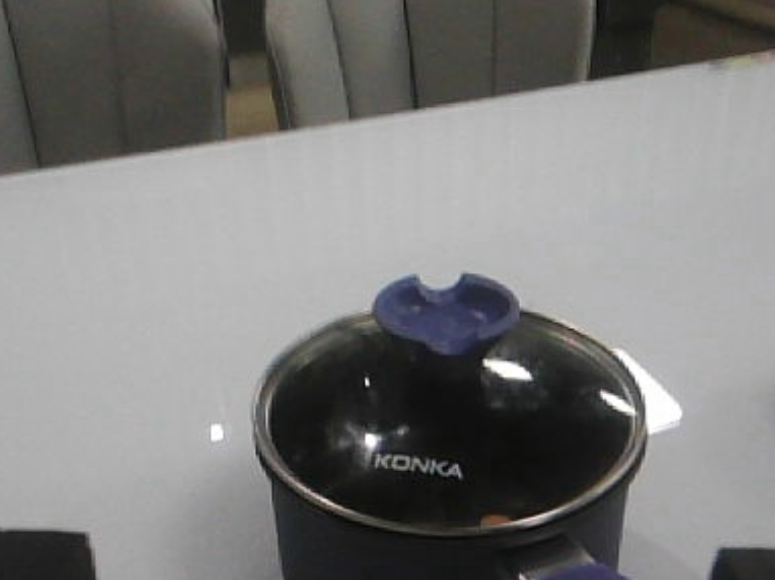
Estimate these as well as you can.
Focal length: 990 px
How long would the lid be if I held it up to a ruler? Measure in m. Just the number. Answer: 0.167
